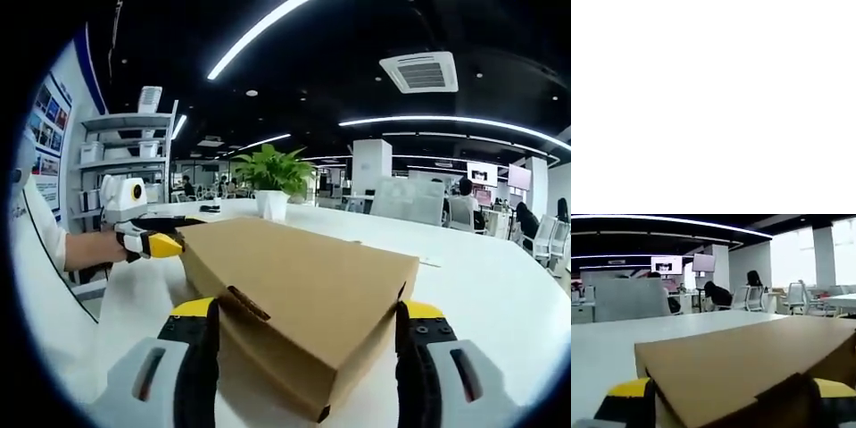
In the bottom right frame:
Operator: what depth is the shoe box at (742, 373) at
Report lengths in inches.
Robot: 4.7 inches
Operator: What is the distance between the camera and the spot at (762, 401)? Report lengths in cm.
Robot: 9.3 centimetres
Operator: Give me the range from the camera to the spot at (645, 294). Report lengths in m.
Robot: 1.104 metres
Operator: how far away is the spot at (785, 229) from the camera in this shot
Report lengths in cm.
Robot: 485.7 centimetres
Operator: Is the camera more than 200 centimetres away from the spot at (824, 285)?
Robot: yes
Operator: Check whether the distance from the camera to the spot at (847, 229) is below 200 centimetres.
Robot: no
